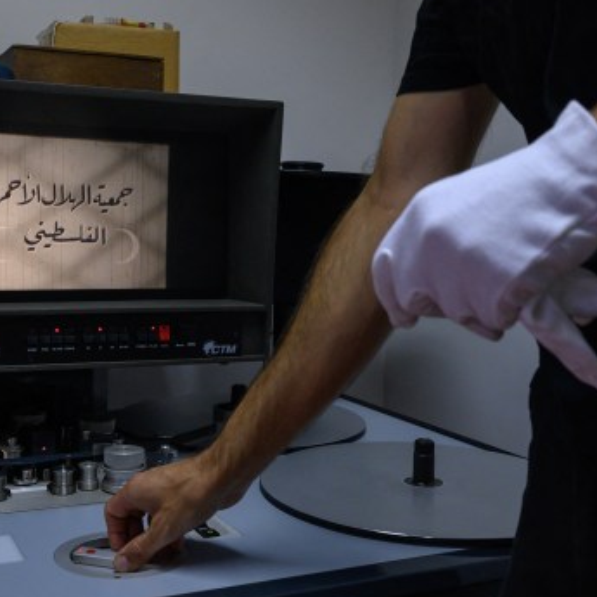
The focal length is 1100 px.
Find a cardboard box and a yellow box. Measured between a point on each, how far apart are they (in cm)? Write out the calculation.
Cardboard box: pixel (85, 68), depth ≈ 139.5 cm
Yellow box: pixel (120, 42), depth ≈ 148.2 cm
Offset in the image plane ≈ 6.4 cm
Depth offset = 148.2 − 139.5 = 8.7 cm
Distance = √(offset in the image plane² + depth offset²) = √(6.4² + 8.7²) = 10.8 cm
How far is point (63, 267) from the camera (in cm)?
142.2
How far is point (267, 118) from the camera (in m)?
1.425
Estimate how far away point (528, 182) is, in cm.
73.5
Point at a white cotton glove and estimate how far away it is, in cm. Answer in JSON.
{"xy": [521, 244], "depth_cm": 73.0}
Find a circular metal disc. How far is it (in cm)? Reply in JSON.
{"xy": [391, 499], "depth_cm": 122.5}
